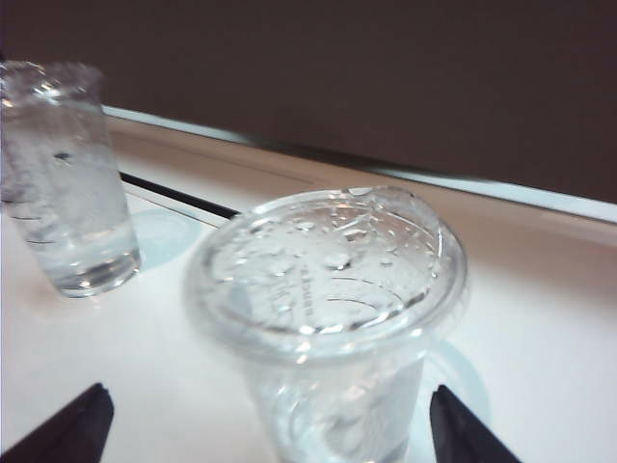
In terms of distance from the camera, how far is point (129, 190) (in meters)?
0.480

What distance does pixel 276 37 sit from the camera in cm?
42.6

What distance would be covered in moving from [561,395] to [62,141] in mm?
309

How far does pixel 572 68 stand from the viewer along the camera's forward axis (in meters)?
0.291

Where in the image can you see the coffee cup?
[333, 308]

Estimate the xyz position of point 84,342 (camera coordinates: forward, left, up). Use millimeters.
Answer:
(282, 147, -72)

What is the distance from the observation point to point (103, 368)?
0.857ft

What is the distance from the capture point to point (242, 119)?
0.522 meters

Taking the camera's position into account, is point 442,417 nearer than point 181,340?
Yes

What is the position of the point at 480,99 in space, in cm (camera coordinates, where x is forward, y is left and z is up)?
(33.9, -12.8, 10.0)

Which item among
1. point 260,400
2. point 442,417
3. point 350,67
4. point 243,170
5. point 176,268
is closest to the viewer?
point 442,417

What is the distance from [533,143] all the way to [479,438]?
0.303 metres

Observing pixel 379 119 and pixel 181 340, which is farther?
pixel 379 119

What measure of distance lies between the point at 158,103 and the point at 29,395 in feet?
1.489

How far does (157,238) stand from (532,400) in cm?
30.8

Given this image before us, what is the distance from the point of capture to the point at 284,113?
474 mm

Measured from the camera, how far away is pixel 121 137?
2.103 feet

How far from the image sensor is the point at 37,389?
25.2 centimetres
